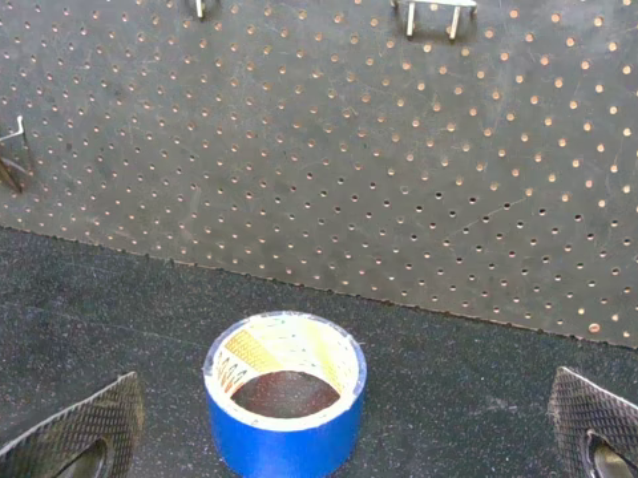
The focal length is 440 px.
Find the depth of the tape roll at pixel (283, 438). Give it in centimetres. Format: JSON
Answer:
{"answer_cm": 20.9}
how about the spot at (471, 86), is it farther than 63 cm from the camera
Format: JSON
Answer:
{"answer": false}
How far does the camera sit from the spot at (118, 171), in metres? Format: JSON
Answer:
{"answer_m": 0.404}
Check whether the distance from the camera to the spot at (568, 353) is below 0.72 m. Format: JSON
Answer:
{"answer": true}
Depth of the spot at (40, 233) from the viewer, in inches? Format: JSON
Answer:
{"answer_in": 18.1}
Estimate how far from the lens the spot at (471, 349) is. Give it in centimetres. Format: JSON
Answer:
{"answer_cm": 33.0}
